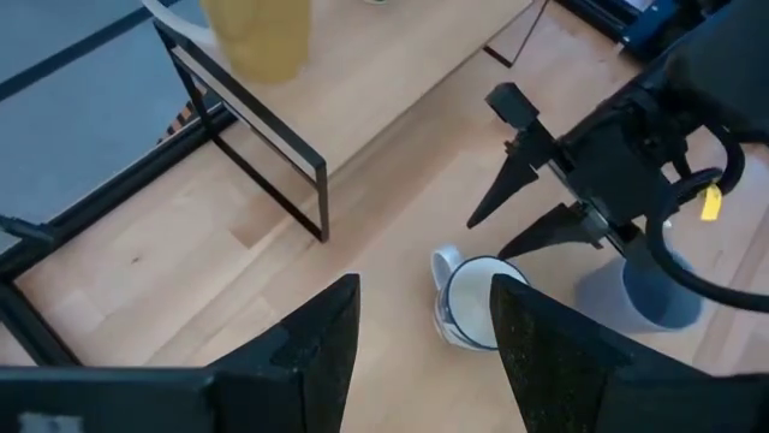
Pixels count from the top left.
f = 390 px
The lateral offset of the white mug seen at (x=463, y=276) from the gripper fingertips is 5.7 cm to the right.
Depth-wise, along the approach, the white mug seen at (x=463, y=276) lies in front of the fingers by 22.0 cm.
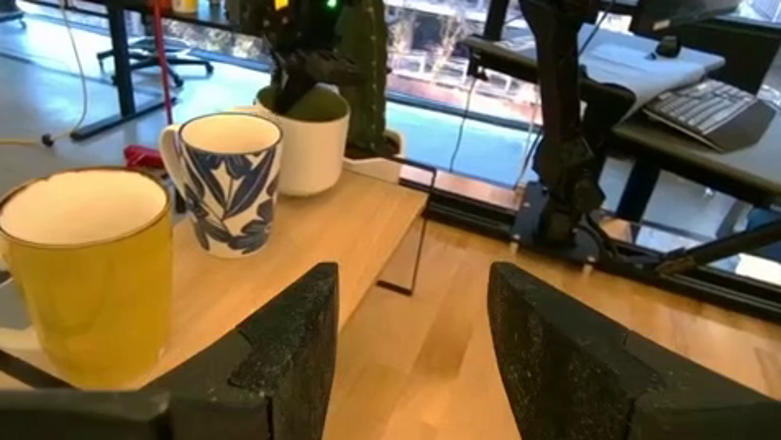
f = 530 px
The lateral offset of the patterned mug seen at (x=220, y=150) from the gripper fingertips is 13.5 cm to the left.
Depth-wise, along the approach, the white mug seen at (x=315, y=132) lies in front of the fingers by 42.7 cm.
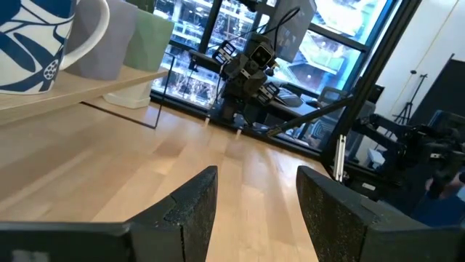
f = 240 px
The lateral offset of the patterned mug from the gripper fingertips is 15.5 cm to the left.
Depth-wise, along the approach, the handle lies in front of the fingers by 13.7 cm.
